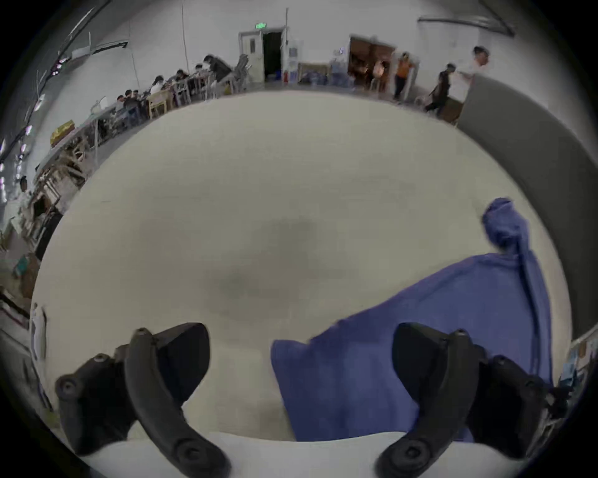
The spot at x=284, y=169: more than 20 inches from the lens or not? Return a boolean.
False
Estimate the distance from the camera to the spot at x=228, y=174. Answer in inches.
Around 10 inches.
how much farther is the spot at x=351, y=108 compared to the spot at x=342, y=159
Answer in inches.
Around 10 inches.
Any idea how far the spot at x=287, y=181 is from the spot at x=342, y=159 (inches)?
Around 5 inches.
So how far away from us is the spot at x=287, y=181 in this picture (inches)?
Around 10 inches.
